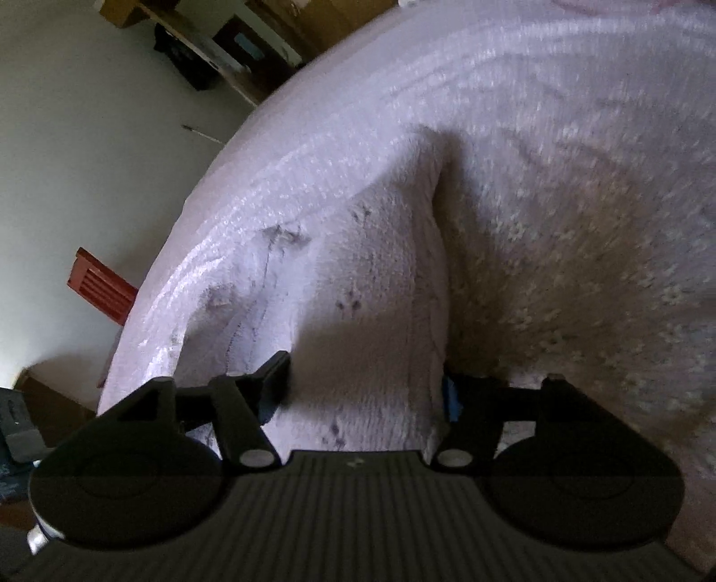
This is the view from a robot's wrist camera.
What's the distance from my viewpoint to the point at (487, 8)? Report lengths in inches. About 19 in.
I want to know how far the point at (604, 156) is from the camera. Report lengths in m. 0.18 m, roughly.
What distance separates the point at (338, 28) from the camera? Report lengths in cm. 231 cm, roughly.
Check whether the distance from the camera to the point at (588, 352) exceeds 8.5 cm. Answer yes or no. Yes.
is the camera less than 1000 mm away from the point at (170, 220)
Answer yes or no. No.
